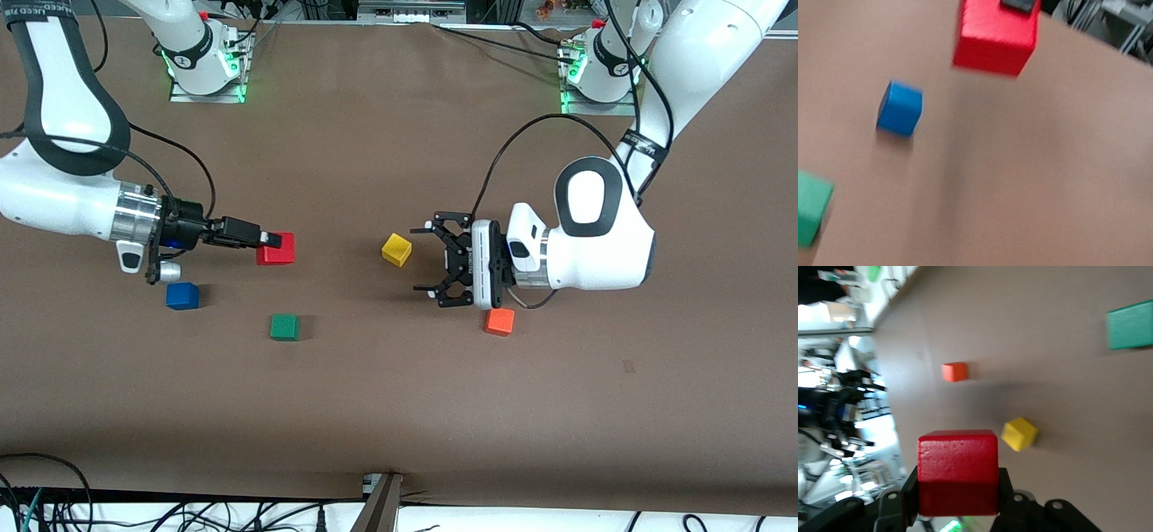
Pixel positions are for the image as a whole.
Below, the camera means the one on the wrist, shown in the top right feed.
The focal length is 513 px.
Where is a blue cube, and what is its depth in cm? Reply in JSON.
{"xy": [901, 109], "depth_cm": 68.9}
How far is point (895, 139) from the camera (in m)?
0.703
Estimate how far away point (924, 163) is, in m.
0.690
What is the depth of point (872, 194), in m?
0.606
